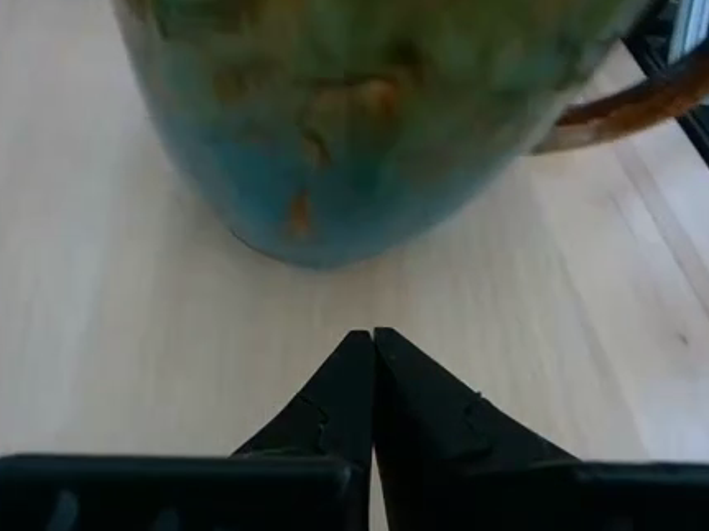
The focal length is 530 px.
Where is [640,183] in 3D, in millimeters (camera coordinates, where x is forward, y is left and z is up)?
(442, -230, 67)

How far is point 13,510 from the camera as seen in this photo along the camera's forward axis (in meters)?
0.03

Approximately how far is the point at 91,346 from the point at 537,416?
24.2cm

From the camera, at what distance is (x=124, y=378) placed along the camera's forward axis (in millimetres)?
259

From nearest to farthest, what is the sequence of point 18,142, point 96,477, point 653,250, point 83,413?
1. point 96,477
2. point 83,413
3. point 18,142
4. point 653,250

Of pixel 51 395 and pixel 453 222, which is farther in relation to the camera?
pixel 453 222

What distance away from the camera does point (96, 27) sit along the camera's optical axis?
15.77 inches

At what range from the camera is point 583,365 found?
1.080ft

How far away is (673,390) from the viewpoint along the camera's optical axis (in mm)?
335

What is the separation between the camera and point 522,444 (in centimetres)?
6.3

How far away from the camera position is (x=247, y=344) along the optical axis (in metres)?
0.28

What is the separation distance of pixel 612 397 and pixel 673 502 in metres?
0.32

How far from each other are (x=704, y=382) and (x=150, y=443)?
330 millimetres

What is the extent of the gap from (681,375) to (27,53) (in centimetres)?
49.5

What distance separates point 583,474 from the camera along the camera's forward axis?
0.119 ft

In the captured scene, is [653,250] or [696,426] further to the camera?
[653,250]

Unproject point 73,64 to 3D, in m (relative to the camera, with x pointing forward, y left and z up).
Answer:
(0.372, 0.205, 0.146)

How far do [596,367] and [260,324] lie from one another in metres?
0.20

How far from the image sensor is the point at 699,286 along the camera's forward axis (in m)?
0.39

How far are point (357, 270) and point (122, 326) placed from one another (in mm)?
139

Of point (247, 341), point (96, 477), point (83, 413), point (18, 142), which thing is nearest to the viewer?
point (96, 477)

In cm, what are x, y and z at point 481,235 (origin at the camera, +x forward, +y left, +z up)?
(36.9, -8.6, 2.0)
